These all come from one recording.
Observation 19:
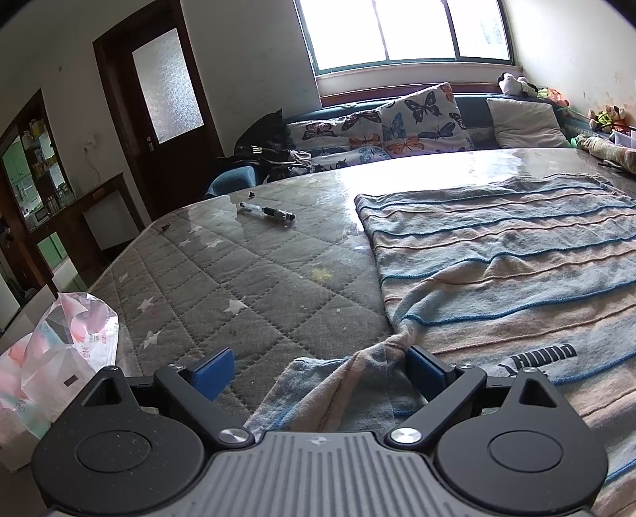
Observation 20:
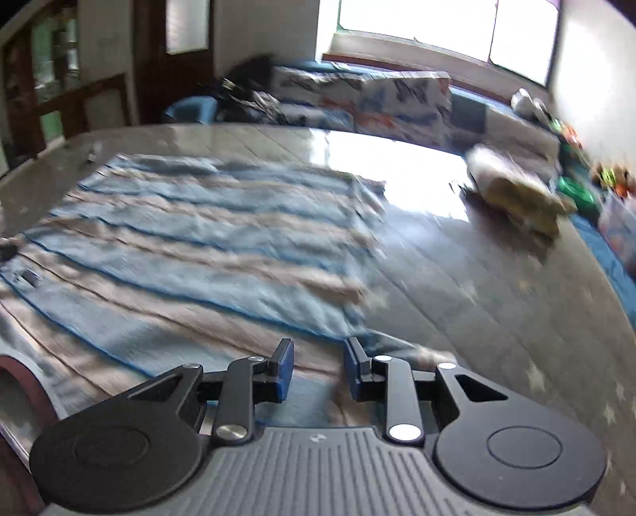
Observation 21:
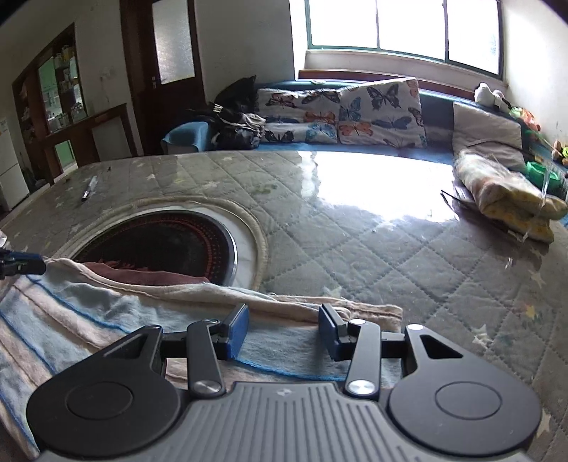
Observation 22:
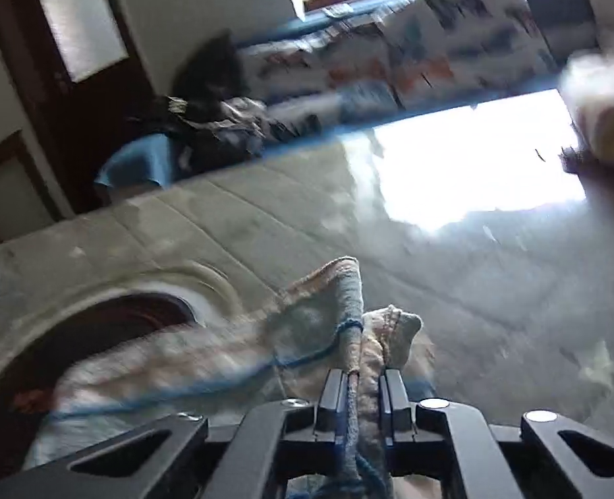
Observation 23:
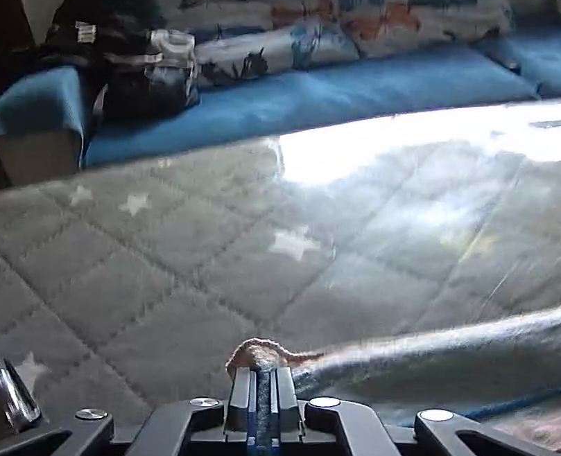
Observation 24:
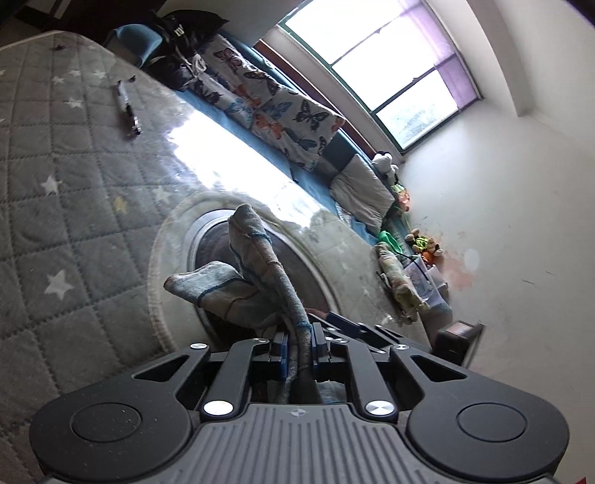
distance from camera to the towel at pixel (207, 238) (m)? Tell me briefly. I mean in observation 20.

It's 0.251 m away.

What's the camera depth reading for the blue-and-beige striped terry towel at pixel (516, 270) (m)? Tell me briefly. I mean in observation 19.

Roughly 0.197 m.

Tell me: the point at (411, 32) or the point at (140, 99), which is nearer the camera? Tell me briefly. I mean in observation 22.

The point at (411, 32) is nearer the lens.

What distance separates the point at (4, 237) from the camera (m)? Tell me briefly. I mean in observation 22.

2.850 m, roughly.

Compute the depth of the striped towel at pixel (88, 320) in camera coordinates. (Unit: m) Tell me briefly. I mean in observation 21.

It's about 0.182 m away.

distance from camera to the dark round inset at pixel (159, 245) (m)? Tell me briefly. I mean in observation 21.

0.275 m, roughly.

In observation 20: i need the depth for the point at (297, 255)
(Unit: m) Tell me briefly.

Somewhere near 0.237 m.

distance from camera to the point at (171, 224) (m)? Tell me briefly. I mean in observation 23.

I'd estimate 0.275 m.

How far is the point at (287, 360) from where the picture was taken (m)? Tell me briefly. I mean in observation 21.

Depth: 0.148 m.

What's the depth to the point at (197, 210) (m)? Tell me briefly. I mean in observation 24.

Around 0.312 m.

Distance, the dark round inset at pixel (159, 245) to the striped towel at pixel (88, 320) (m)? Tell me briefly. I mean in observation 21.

0.120 m

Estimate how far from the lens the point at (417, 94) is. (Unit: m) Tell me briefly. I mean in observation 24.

Depth: 2.436 m.

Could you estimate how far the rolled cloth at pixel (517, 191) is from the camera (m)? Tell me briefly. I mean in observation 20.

Depth: 0.312 m.

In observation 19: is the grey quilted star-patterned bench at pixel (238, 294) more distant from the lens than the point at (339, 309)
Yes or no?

yes

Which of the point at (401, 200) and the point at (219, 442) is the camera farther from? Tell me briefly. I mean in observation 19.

The point at (401, 200), it's more distant.

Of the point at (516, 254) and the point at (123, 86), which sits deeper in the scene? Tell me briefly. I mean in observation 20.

The farther one is the point at (123, 86).

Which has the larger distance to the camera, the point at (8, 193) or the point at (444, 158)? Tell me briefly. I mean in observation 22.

The point at (8, 193) is further.

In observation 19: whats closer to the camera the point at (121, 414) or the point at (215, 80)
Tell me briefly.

The point at (121, 414), I think.

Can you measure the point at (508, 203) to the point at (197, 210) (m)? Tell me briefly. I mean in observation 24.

Just about 2.436 m.

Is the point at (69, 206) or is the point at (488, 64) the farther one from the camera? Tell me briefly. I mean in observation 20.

The point at (488, 64) is farther.

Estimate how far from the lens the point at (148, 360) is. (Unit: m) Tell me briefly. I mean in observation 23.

0.196 m.

